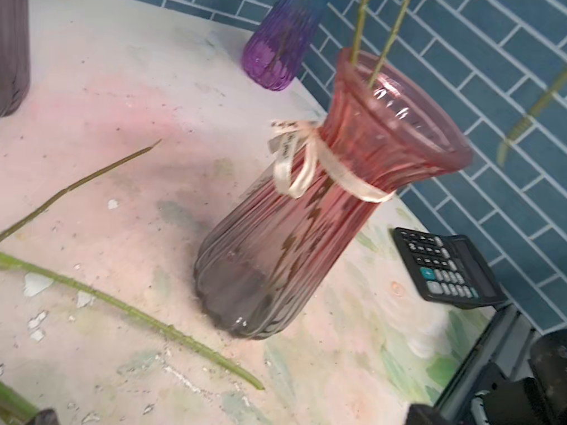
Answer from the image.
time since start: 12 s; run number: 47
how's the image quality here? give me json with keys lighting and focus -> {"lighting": "bright", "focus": "slightly soft"}
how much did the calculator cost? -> i can't tell its price from a photo.
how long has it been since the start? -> 12 seconds
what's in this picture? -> a ribbed glass vase with a ribbon around its neck and stems in it stands on a worn floral tabletop, with loose green stems, other vases and a calculator nearby.
Exercise: find the lateral displacement from the fingertips to the pink vase at [294, 234]. -> 48 mm right
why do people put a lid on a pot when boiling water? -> a lid traps heat and steam, so the water boils faster.
